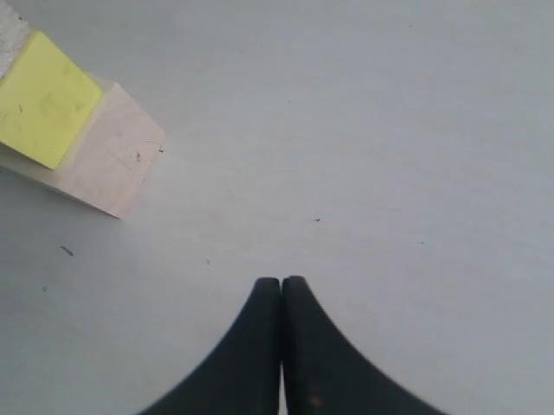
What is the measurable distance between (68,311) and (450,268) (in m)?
0.275

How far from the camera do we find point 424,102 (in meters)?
0.323

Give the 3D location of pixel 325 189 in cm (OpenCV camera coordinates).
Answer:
(3.7, 0.0, 31.5)

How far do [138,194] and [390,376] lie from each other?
22.7 cm

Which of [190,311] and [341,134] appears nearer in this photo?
[190,311]

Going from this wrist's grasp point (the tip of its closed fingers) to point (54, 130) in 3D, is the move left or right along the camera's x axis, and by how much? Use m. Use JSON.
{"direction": "left", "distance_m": 0.133}

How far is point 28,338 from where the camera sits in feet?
1.055

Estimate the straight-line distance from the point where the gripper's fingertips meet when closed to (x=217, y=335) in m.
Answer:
0.193

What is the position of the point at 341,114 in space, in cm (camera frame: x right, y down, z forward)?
(5.1, -5.9, 33.2)

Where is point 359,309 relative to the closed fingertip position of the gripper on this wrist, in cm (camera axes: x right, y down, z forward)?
(5.4, 4.6, 16.4)

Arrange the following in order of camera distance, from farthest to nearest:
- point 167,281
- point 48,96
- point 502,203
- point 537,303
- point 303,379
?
point 167,281, point 502,203, point 537,303, point 48,96, point 303,379

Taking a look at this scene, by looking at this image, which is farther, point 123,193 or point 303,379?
point 123,193

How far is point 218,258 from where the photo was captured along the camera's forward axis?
1.027ft

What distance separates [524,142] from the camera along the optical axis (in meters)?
0.300

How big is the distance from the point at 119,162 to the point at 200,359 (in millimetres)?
150

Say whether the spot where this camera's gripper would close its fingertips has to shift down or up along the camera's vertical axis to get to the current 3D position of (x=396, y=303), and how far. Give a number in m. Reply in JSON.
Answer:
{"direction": "down", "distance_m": 0.041}

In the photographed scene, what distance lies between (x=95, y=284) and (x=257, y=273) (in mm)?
125

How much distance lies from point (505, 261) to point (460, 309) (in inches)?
1.69

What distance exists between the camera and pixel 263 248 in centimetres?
31.0

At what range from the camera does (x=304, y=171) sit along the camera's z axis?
1.058 ft

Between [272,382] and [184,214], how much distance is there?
26.8 centimetres

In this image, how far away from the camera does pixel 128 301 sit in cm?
31.6

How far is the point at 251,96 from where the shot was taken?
35.2 centimetres

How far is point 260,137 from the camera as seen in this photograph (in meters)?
0.339

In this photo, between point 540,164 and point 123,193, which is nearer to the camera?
point 540,164

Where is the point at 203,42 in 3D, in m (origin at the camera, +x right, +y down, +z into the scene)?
(-0.063, -0.130, 0.378)

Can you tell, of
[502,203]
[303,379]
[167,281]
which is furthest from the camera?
[167,281]
